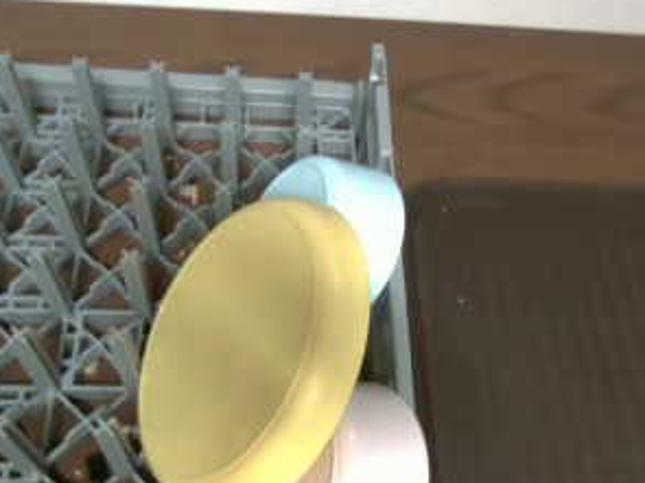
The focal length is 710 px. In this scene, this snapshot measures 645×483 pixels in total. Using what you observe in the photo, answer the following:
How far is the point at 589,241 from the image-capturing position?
574 mm

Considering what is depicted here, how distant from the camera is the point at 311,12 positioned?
27.64 inches

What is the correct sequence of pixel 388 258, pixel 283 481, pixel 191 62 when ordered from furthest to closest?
1. pixel 191 62
2. pixel 388 258
3. pixel 283 481

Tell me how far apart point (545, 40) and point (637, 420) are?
40.2cm

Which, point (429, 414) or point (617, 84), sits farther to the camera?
point (617, 84)

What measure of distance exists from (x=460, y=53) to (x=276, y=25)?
179mm

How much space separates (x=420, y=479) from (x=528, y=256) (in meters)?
0.26

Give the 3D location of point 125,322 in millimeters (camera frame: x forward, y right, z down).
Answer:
(496, -133, 56)

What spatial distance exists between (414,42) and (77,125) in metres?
0.32

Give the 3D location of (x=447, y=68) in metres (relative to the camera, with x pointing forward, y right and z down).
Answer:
(0.678, 0.120, -0.164)

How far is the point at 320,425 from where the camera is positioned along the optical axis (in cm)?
32.3

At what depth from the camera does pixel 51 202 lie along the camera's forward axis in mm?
469

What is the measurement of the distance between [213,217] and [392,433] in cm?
25.2

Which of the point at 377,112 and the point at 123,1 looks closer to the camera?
the point at 377,112

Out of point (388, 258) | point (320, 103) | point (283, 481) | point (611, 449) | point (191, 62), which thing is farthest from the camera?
point (191, 62)

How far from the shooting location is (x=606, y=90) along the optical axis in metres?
0.68

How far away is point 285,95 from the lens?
23.63 inches

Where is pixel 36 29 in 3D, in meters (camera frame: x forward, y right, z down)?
(0.662, -0.254, -0.189)

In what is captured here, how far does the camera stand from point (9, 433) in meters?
0.45

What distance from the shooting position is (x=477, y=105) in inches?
25.81

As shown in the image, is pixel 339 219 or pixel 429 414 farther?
pixel 429 414

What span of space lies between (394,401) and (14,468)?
23.7 centimetres

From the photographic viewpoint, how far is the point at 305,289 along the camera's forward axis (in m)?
0.35
